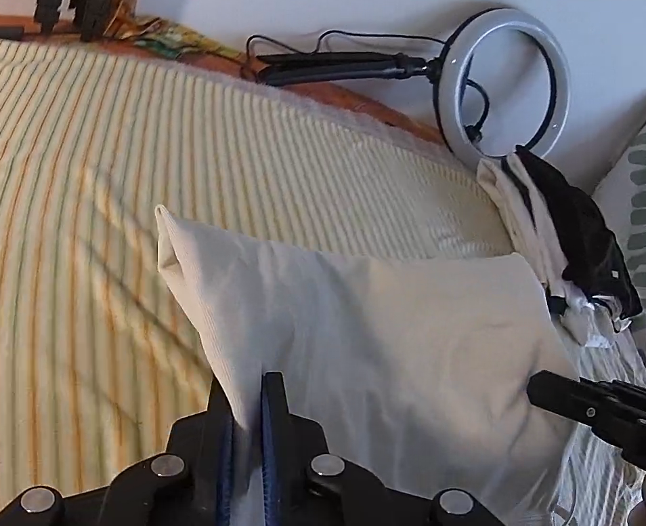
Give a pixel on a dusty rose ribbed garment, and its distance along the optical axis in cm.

I don't see any dusty rose ribbed garment in this image.

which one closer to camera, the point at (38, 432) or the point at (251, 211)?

It's the point at (38, 432).

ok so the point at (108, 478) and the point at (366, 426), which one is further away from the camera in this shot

Farther: the point at (366, 426)

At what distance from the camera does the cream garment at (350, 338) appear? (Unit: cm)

17.8 centimetres.

